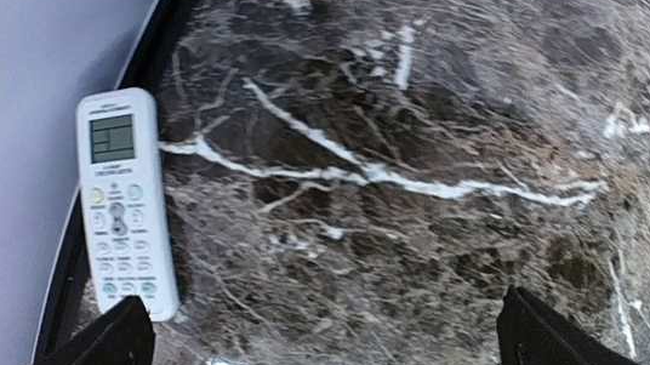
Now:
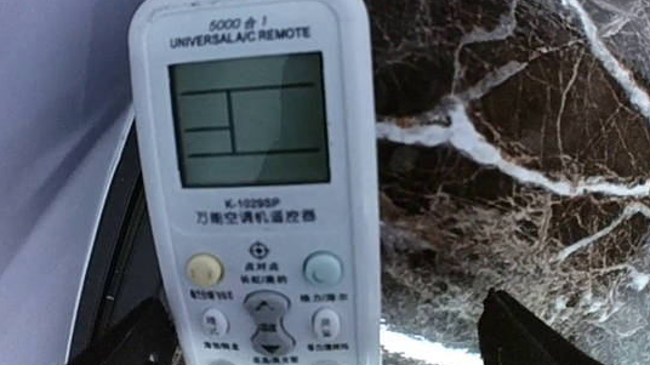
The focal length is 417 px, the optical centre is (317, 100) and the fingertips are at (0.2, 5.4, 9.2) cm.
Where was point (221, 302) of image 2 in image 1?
[101, 210]
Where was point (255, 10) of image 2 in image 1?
[114, 100]
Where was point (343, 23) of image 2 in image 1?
[140, 103]
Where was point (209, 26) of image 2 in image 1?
[100, 106]
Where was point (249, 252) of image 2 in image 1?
[110, 186]
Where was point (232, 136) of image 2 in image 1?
[107, 144]
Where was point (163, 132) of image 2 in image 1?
[86, 144]
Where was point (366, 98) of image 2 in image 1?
[149, 130]
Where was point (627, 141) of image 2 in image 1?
[293, 148]
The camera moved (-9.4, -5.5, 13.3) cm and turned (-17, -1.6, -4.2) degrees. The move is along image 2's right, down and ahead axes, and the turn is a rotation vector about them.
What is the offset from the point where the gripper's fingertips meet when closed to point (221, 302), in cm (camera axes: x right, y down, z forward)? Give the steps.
In image 1: (101, 210)
Lens distortion: noticeable, but triangulation still works here
With the camera's turn undone = (101, 210) rotated by (17, 1.6, 4.2) degrees = (118, 68)
Disparity in y = 68 − 302 = -234 px
Pixels from centre = 68 − 100 = -32 px
Depth = (focal length × move down − pixels from centre × move ahead) ÷ disparity = (417 × (-5.5) − (-32) × 13.3) ÷ (-234) = (-2293.5 − (-425.6)) ÷ (-234) = -1867.9 ÷ (-234) = 8.0 cm
Right of the camera ≈ -2.0 cm
Down from the camera ≈ 4.3 cm
Offset = (right, down, depth) − fingertips = (-2.0, 4.3, 8.0) − (0.2, 5.4, 9.2) = (-2.2, -1.1, -1.2) cm
Between the fingers? maybe
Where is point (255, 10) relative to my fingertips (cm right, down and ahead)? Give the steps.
In image 1: (114, 100)
Lens distortion: too large to triangulate
Depth ≈ 7.6 cm
Right of the camera = (x − centre x) × depth ÷ focal length = (255 − 317) × 7.6 ÷ 417 = -1.1 cm
Down from the camera = (y − centre y) × depth ÷ focal length = (10 − 100) × 7.6 ÷ 417 = -1.6 cm
Offset = (right, down, depth) − fingertips = (-1.1, -1.6, 7.6) − (0.2, 5.4, 9.2) = (-1.3, -7.0, -1.6) cm
Between the fingers? no
